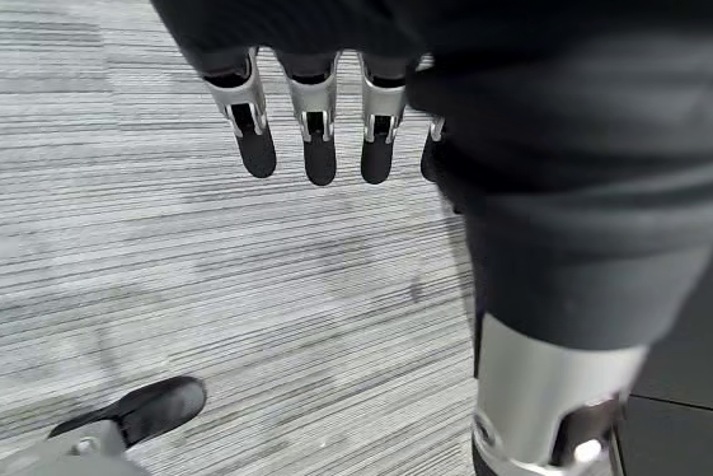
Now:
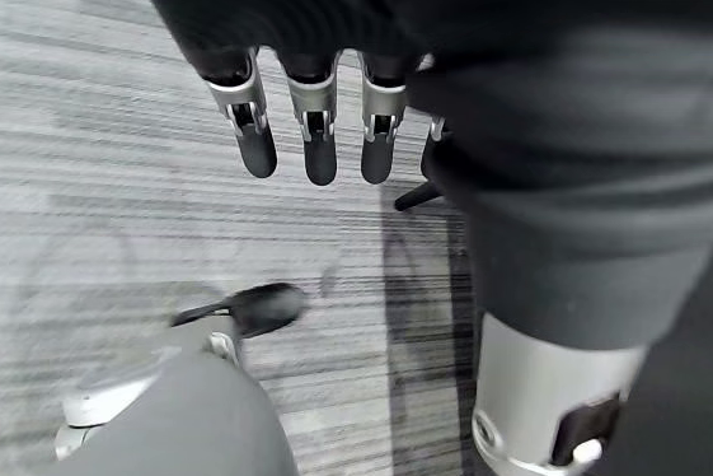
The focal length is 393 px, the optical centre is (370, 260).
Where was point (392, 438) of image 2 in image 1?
hidden
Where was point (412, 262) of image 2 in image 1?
hidden
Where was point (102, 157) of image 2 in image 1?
[245, 220]
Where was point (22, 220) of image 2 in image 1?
[197, 289]
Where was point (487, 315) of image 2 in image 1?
on the gripper
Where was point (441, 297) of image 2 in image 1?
hidden
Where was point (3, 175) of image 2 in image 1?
[172, 252]
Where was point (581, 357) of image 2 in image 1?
on the gripper
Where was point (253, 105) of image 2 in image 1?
on the gripper
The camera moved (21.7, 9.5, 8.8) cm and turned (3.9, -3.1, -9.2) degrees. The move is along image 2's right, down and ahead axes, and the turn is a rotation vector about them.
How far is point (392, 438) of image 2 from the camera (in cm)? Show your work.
In image 1: hidden, so can't triangulate
Estimated depth: about 69.2 cm
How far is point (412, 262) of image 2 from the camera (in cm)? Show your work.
In image 1: hidden, so can't triangulate
Estimated depth: about 73.7 cm
